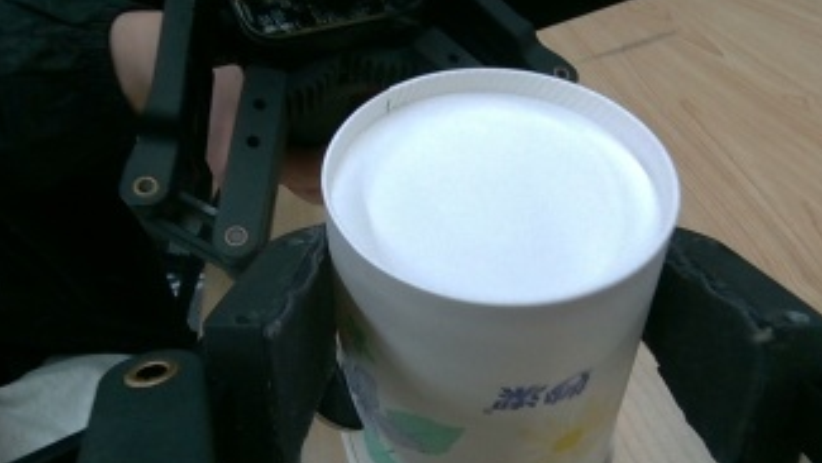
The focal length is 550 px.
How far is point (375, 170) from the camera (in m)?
0.085
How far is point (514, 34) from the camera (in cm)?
15.9
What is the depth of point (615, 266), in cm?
7.4
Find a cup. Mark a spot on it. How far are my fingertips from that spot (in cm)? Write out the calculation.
Where the fingertips would meet: at (487, 266), depth ≈ 11.2 cm
Cup: at (502, 185), depth ≈ 8.4 cm
Ahead = object depth - fingertip depth = 8.4 - 11.2 = -2.8 cm
Right of the fingertips ≈ 0.0 cm
Down from the fingertips ≈ -1.4 cm
Distance = √(ahead² + right² + down²) = √((-2.8)² + 0.0² + (-1.4)²) = 3.1 cm
